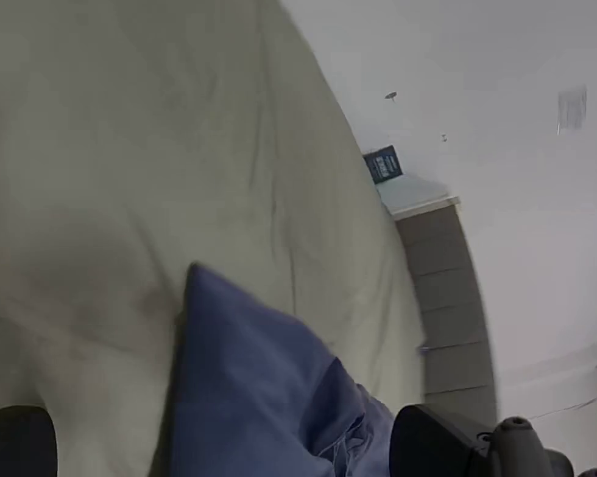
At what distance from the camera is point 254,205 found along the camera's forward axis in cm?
28.9

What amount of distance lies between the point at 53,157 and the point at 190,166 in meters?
0.101

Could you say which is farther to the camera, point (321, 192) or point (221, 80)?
point (321, 192)

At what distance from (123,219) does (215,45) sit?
0.249 meters

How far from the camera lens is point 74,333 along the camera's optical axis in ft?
0.365

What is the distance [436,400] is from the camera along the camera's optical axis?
107.1 centimetres

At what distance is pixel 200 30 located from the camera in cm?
28.8

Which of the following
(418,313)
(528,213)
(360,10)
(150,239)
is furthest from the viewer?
(528,213)

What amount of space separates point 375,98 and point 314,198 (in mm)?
914

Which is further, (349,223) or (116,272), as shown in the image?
(349,223)

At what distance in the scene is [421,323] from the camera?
4.150ft

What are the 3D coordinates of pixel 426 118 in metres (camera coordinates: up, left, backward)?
(0.463, -0.518, -1.276)

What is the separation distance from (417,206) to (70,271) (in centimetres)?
164.8

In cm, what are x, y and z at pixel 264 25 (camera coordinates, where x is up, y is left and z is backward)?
(37.2, 4.4, -53.3)

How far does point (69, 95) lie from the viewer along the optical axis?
13.4 centimetres

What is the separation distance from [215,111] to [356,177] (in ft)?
2.154

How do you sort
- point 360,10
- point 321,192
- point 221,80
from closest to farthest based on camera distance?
point 221,80, point 321,192, point 360,10

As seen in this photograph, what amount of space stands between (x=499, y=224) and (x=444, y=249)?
626mm

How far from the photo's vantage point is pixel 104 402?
0.115 m

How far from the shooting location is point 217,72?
29.6 centimetres

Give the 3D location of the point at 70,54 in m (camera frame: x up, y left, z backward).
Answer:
(0.101, 0.115, -0.139)

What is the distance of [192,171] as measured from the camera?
21.7 centimetres
